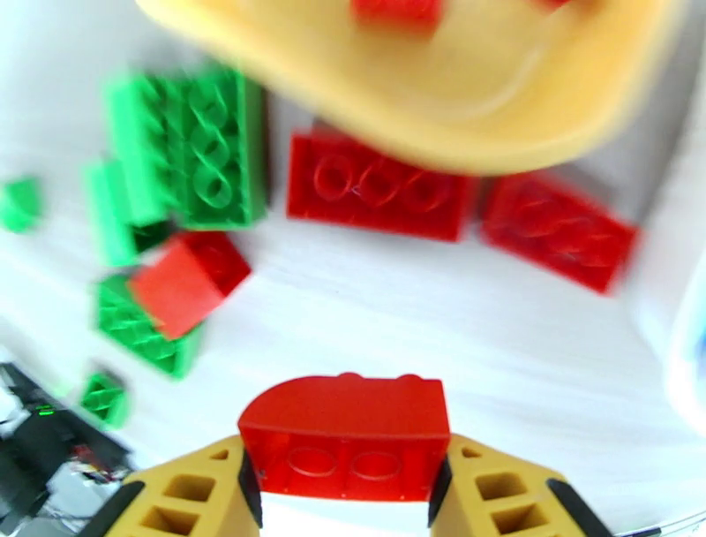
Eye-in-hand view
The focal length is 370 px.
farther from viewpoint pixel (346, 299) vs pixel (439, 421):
Pixel (346, 299)
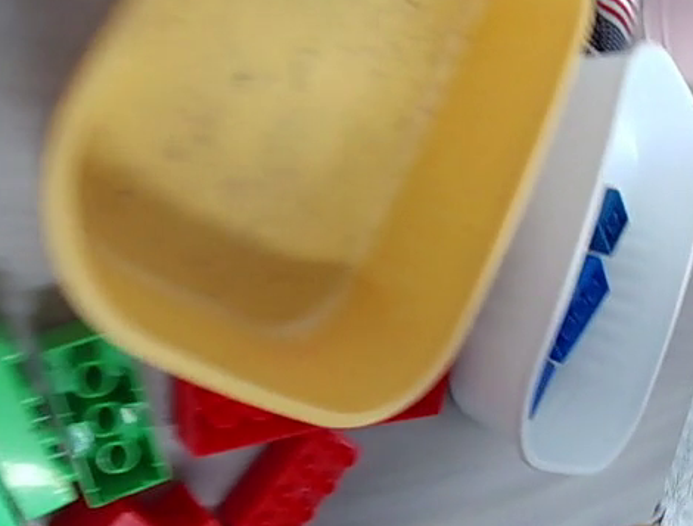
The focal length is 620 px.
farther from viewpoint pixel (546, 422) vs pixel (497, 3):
Pixel (546, 422)
